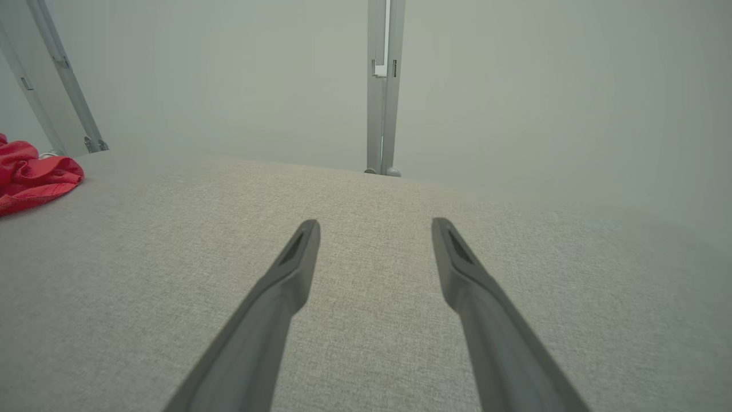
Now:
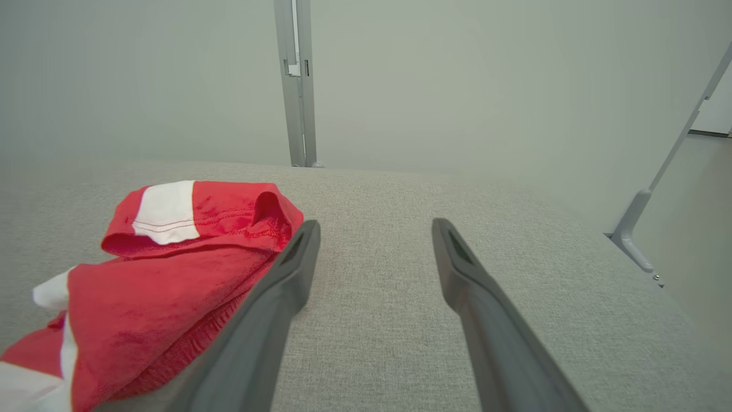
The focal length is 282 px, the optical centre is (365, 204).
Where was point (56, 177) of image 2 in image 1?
[156, 172]
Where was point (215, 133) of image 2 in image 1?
[295, 132]
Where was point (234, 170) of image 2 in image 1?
[321, 176]
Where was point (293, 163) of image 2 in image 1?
[368, 167]
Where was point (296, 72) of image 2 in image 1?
[383, 73]
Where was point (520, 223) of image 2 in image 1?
[670, 275]
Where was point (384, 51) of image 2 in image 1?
[482, 50]
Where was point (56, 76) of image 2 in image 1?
[159, 72]
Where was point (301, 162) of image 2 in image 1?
[377, 166]
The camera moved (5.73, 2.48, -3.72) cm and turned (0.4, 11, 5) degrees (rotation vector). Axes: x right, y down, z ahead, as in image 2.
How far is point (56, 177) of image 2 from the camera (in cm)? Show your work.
Same point in image 1: (156, 172)
Lens distortion: too large to triangulate
Depth by eye ≈ 39.5 cm
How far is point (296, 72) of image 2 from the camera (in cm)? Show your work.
Same point in image 1: (383, 73)
Lens distortion: small
With the camera's turn undone = (383, 73) rotated by (-0.4, -11, -5) degrees = (317, 75)
Disparity in x = 317 - 296 = 21 px
Pixels from centre = 317 - 365 = -48 px
Depth = (focal length · move right - pixels from centre · move ahead) / disparity = (282 · 5.73 - (-48) · (-3.72)) / 21 = (1615.86 - 178.56) / 21 = 1437.3 / 21 = 68.4 cm
